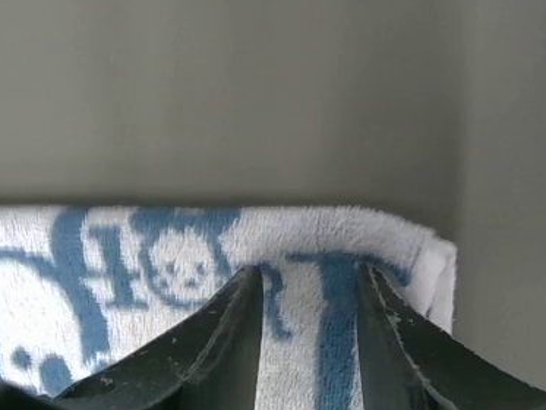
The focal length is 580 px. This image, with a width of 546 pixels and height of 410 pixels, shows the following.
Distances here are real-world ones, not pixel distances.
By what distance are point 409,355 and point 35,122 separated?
0.14 meters

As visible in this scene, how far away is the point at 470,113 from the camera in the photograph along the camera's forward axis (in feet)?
0.45

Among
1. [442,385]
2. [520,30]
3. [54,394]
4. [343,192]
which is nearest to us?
[442,385]

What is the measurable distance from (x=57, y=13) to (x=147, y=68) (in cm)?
3.2

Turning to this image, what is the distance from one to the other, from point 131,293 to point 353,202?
0.226 feet

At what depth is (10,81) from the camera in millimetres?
179

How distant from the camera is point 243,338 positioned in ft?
0.35

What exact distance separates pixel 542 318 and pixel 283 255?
0.223 feet

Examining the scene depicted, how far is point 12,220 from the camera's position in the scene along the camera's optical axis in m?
0.17

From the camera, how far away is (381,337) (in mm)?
97

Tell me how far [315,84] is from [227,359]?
8.2cm

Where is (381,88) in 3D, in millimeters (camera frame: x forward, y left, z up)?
(143, -27, 29)

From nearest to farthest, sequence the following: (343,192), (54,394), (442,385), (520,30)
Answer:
(442,385)
(520,30)
(343,192)
(54,394)

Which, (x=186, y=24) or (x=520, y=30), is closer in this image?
(x=520, y=30)

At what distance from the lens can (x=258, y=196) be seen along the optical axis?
0.521ft

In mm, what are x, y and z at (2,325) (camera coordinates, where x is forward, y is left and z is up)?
(184, 83, -37)

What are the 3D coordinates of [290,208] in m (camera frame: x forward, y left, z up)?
(0.151, -0.005, -0.001)

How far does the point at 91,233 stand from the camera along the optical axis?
167mm

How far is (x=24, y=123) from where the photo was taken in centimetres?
18.0

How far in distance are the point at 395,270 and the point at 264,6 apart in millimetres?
76

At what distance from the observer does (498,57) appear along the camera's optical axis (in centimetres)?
13.2

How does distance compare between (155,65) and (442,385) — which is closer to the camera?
(442,385)
